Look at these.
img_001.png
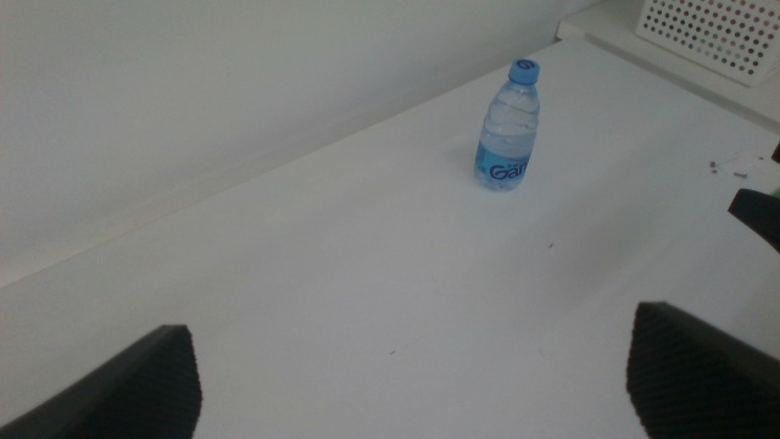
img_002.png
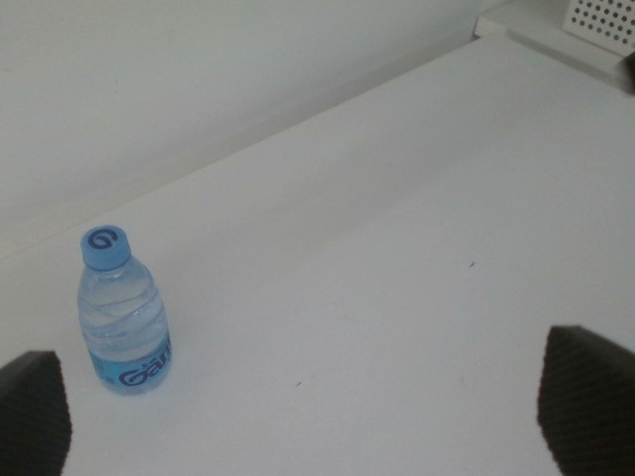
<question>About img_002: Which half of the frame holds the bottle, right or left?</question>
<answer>Left</answer>
